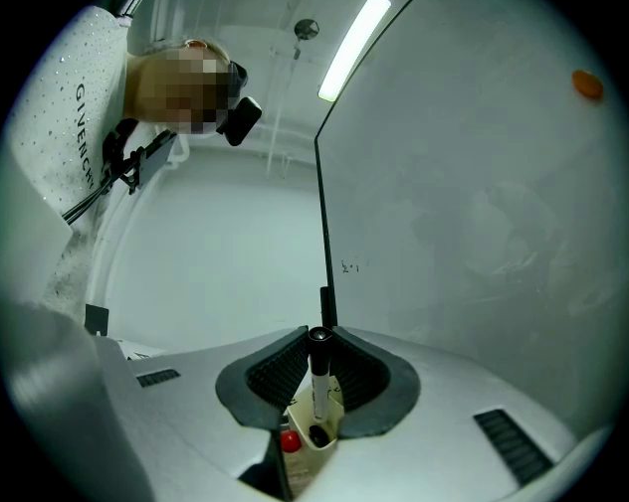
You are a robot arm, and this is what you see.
Comparing the surface at (x=428, y=260) with the surface at (x=369, y=184), the nearer to the camera is the surface at (x=428, y=260).
The surface at (x=314, y=188) is more remote from the camera than the surface at (x=398, y=327) by 2.09 m.
The camera is separated from the surface at (x=181, y=267) by 1.23 m.
The surface at (x=219, y=264) lies at roughly 1.39 m from the camera.
The distance between the lens and the surface at (x=304, y=302) is 1.54 m.
Measured in 3D, the distance from the surface at (x=181, y=267) to the surface at (x=314, y=188) is 2.03 m.
